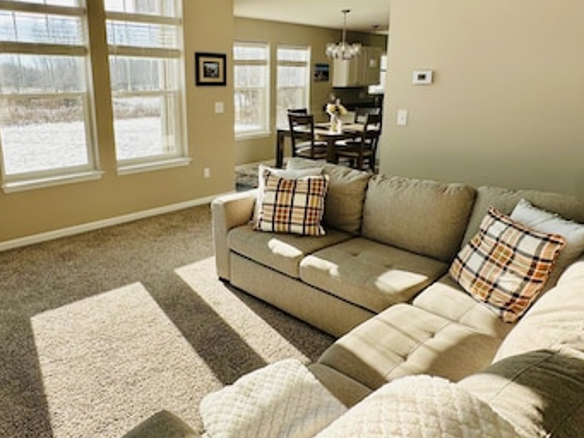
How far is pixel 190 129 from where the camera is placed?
4757 millimetres

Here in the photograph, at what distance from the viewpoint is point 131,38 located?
4.07 meters

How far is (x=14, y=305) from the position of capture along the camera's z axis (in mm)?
2679

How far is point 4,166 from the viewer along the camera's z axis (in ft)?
11.2

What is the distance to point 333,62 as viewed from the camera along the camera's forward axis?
334 inches

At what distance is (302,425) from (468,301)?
1161 mm

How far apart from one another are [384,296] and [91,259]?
95.7 inches

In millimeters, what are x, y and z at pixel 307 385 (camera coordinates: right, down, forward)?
(33, 475, 1308)

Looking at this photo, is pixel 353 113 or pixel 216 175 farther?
pixel 353 113

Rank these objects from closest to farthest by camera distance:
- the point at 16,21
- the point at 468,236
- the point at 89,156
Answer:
the point at 468,236 → the point at 16,21 → the point at 89,156

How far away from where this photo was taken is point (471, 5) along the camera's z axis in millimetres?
3111

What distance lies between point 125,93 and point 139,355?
9.43 feet

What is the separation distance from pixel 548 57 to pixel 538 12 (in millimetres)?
291

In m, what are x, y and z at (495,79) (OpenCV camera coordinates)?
(1.38, -0.98, 3.13)

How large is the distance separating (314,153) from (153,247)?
8.68 feet

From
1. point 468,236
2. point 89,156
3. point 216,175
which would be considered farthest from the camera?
point 216,175

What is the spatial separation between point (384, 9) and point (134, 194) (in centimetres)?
450

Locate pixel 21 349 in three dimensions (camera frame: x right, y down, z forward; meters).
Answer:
(-1.48, 0.70, 2.26)

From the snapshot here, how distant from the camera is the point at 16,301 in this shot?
8.92 feet

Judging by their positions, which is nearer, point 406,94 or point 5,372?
point 5,372

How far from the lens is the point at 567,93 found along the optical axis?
2888mm

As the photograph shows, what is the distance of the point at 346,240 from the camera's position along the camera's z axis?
9.01ft

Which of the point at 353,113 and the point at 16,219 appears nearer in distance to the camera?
the point at 16,219
